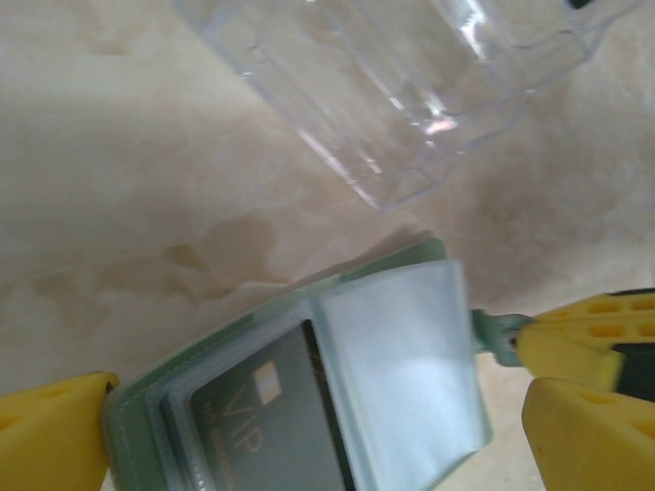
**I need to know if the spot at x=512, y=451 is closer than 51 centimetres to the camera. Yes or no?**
Yes.

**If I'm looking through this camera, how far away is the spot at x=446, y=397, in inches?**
Approximately 6.8 inches.

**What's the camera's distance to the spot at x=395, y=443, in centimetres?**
Looks like 15.9 centimetres.

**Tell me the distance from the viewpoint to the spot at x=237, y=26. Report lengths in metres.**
Roughly 0.151 metres from the viewpoint.

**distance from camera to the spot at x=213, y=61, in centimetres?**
Maybe 14.5 centimetres.

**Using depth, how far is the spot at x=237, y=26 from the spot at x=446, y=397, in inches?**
They're about 6.8 inches apart.

